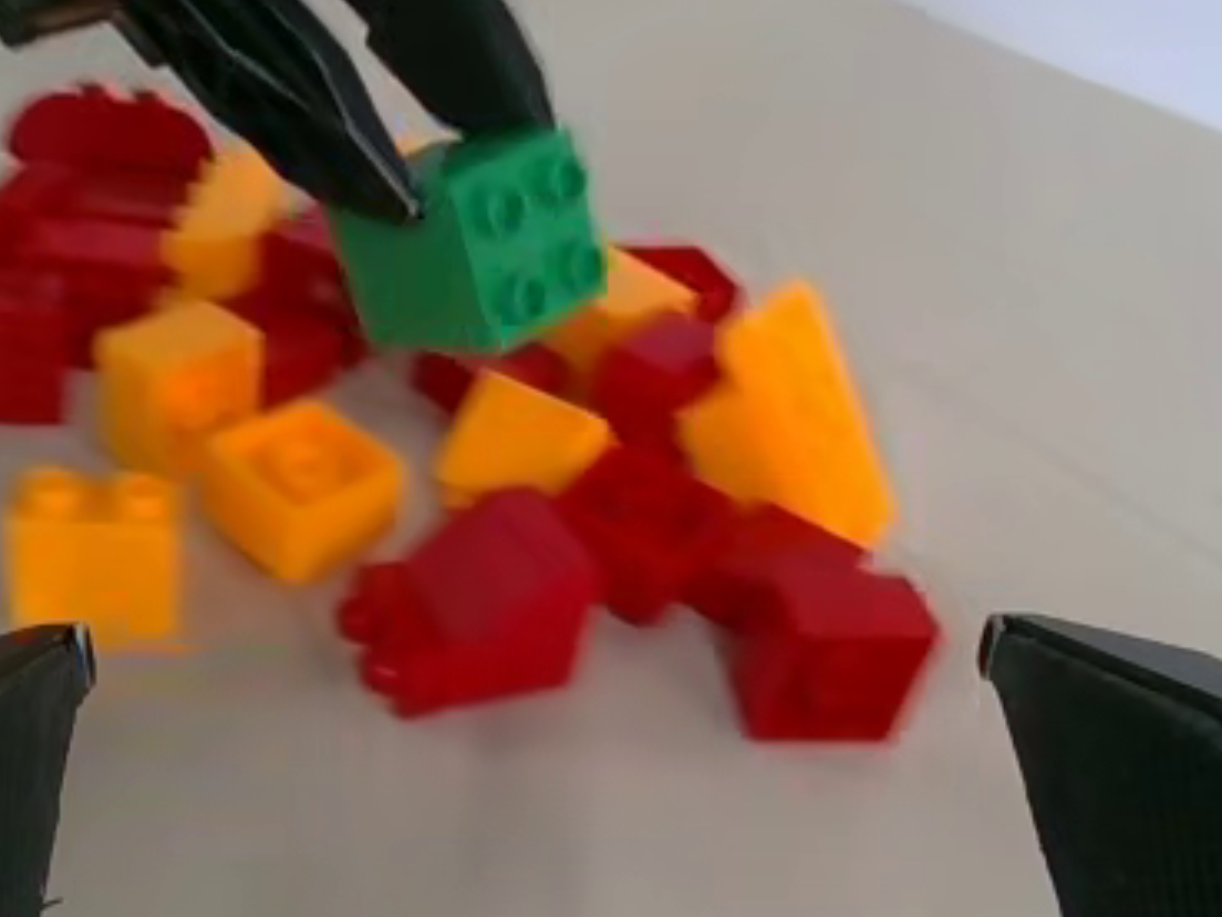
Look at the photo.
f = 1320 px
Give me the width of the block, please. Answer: 5.0 cm.
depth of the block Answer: 23.8 cm.
